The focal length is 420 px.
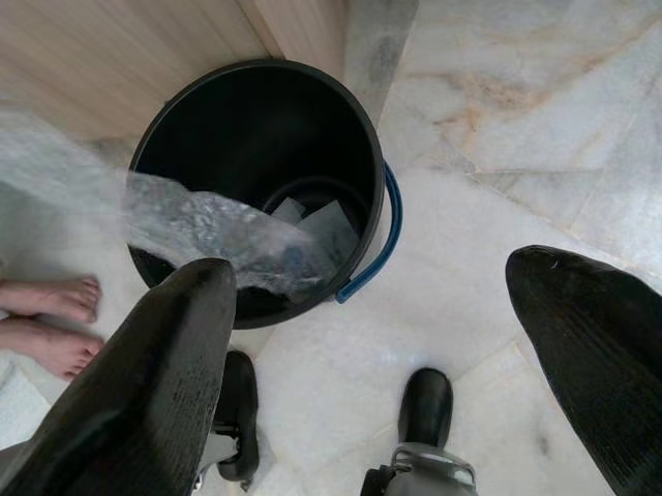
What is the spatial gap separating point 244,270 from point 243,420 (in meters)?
0.26

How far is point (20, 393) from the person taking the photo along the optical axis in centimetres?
80.7

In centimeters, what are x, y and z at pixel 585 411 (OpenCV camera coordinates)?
(4.5, 3.0, 7.4)

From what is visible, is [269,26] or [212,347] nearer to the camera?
[212,347]

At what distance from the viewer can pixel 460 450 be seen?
606 millimetres

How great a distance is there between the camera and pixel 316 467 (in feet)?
2.13

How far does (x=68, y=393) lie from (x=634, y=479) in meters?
0.09

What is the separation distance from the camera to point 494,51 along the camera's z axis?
0.66m

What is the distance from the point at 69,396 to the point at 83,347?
0.83m

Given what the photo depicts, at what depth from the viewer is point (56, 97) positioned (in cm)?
55.9

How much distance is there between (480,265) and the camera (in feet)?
2.05

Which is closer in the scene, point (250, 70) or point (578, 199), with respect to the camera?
point (250, 70)

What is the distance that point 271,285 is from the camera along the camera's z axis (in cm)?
52.6

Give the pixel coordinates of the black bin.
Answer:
[270,135]

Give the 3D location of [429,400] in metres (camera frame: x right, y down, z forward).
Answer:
(0.140, 0.223, 0.585)

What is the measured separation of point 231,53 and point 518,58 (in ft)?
1.51

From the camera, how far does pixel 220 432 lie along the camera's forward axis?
1.963 ft

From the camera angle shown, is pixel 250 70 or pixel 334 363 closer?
pixel 250 70
